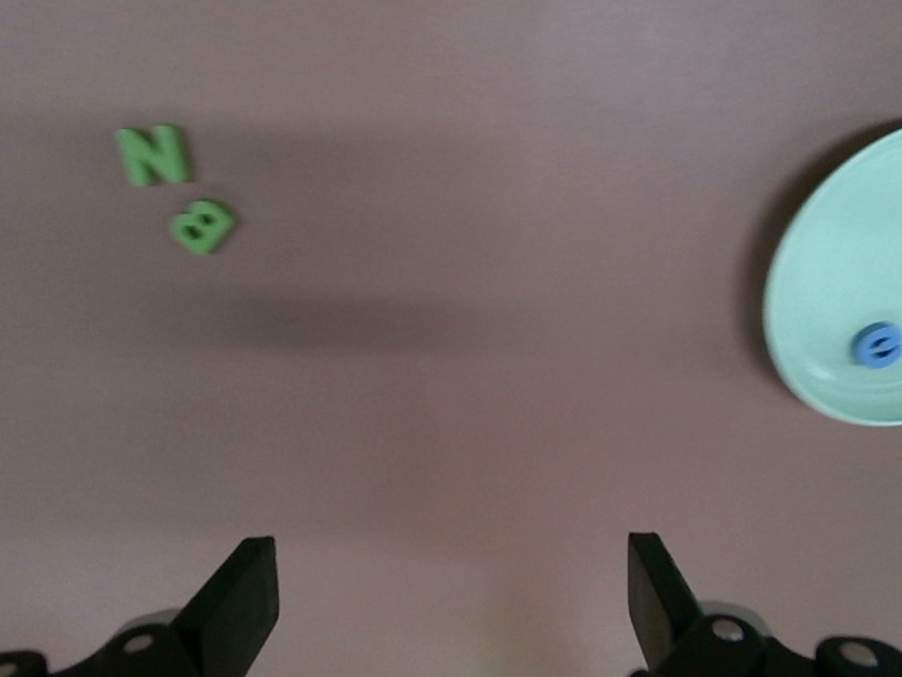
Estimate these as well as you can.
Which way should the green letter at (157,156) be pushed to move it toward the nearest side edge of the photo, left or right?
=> left
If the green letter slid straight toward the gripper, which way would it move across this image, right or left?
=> right
